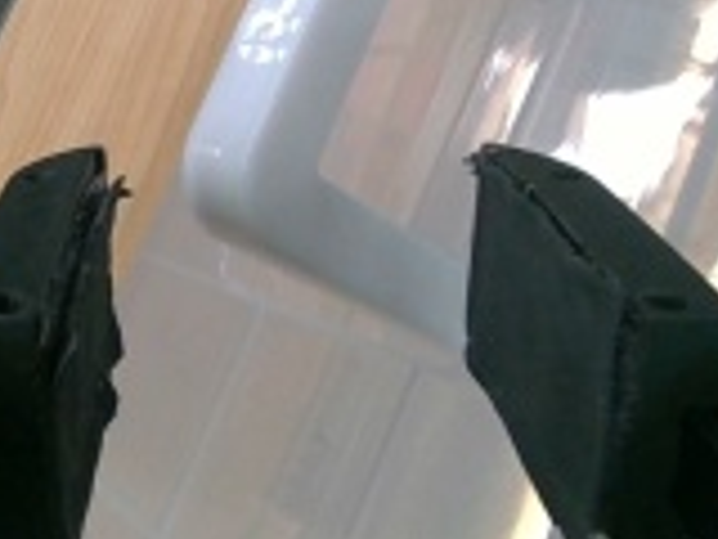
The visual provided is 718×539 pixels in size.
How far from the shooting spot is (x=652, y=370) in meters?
0.078

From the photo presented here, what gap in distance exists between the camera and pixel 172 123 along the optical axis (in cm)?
43.3

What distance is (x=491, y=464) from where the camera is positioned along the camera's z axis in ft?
1.133

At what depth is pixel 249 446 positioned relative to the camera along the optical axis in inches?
15.02

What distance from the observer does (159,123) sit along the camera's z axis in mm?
436

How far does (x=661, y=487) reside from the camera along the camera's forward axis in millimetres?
82

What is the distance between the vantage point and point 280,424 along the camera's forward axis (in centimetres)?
37.8

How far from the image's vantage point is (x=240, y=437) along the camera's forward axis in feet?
1.258

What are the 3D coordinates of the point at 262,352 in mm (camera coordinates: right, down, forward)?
(-39, 32, 388)

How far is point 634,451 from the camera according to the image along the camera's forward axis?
81 millimetres

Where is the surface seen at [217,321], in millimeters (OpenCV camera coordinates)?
(-58, 21, 398)
